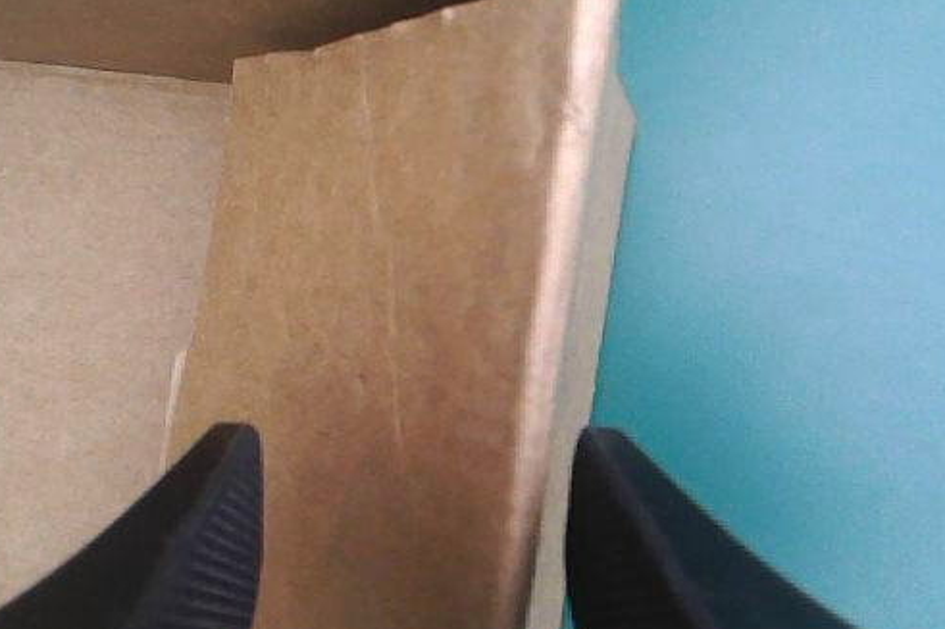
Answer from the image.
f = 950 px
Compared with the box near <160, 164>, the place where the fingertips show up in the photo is lower.
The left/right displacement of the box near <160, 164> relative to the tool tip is 6.2 centimetres left.
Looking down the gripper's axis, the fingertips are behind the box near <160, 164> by 12.6 centimetres.
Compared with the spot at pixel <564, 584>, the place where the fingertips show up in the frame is higher.
